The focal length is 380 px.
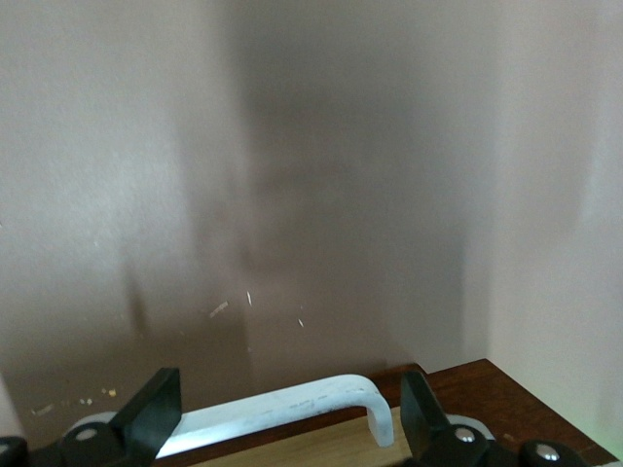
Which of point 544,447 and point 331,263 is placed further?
point 331,263

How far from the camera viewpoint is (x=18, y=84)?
22.2 cm

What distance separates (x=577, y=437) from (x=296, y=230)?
234mm

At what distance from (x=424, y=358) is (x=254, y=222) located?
200 mm

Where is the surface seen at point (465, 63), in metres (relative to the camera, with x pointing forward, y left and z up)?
(0.285, -0.115, 0.132)

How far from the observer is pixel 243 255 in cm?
28.1

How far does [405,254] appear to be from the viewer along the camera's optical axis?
31.3 cm

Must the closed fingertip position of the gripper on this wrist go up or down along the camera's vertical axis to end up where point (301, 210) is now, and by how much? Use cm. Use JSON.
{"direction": "up", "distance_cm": 8.3}

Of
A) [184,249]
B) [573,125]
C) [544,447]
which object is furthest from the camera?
[573,125]

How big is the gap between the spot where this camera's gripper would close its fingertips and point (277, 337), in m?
0.142

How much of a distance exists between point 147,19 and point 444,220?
256 mm

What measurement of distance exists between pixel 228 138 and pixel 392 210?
0.449 ft

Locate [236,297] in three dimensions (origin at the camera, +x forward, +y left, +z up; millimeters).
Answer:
(287, 60, -45)

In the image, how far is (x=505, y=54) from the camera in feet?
0.954

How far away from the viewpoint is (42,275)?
0.251m

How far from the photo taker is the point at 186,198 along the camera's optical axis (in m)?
0.261

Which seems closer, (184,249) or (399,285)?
(184,249)

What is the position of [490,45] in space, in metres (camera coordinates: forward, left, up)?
(0.286, -0.134, 0.147)

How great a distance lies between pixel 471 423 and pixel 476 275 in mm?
162

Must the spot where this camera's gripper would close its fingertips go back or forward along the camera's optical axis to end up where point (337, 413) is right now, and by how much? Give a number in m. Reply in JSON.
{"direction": "forward", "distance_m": 0.090}

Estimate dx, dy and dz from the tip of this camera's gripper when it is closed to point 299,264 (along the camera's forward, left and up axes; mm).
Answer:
(129, 1, 42)

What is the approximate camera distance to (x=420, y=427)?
12.0cm

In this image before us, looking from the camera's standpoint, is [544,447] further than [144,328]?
No

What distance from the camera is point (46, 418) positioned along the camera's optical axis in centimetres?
27.4

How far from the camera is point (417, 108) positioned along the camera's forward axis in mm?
285

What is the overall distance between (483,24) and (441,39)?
0.118 feet

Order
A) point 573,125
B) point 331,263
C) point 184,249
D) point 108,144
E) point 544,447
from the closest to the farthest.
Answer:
point 544,447 → point 108,144 → point 184,249 → point 331,263 → point 573,125
